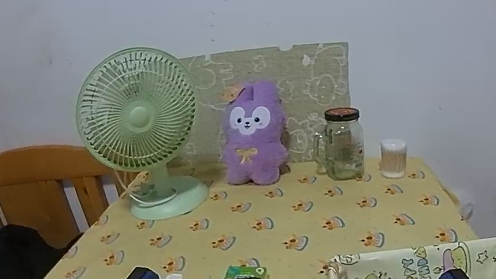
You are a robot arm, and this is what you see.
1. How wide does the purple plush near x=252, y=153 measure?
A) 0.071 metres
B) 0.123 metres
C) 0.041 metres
B
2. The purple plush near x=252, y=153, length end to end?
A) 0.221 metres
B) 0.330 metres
A
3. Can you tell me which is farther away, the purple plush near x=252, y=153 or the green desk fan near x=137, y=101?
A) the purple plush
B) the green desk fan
A
